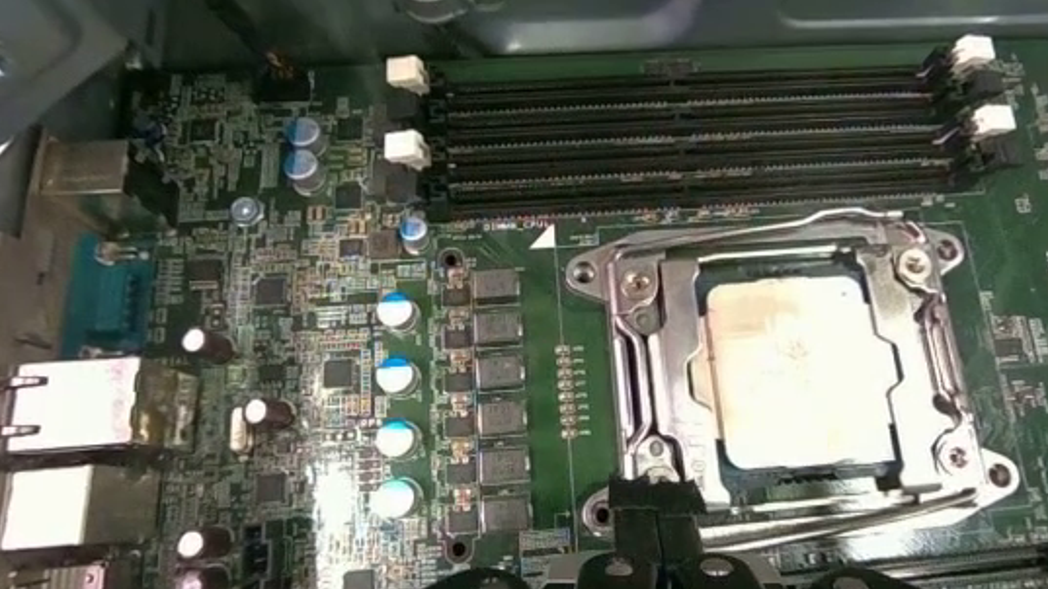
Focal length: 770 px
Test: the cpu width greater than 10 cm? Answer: No.
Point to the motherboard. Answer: (280, 309)
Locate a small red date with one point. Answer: Not in view.
